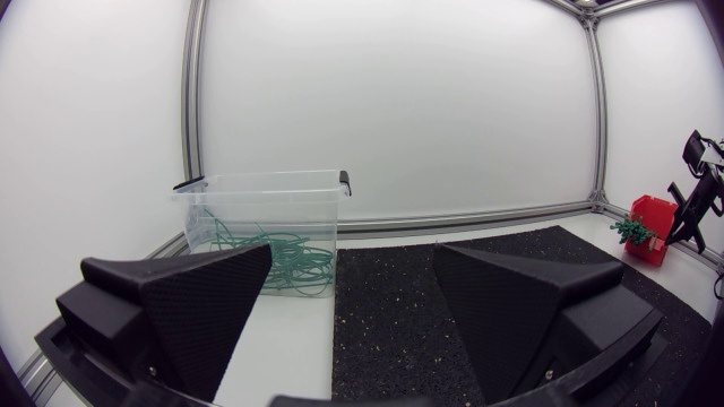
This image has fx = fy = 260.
Input: camera to the point at <313, 233> distance pls
Output: 34.0 cm
Input: In this image, which is closer: the point at <462, 39> or the point at <347, 279>?
Output: The point at <347, 279>
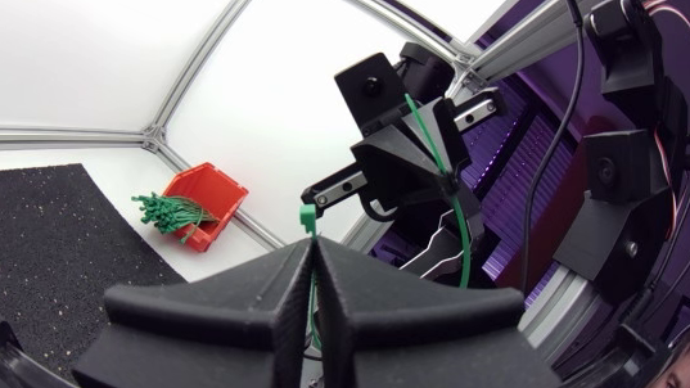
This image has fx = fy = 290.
Input: camera to the point at <270, 190> distance pls
Output: 83.5 cm
Input: In this image, which is closer: the point at <72, 229> or the red box at <213, 195>?
Output: The point at <72, 229>
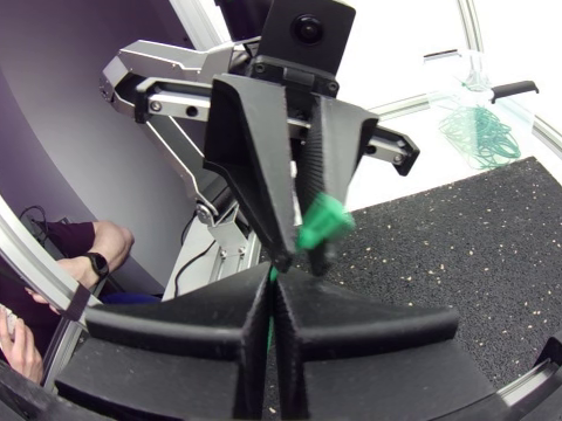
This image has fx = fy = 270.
Input: camera to the point at <369, 28> distance pls
Output: 55.8 cm
Input: In this image, which is closer: the point at <117, 22> or the point at <439, 104>?
Output: The point at <439, 104>
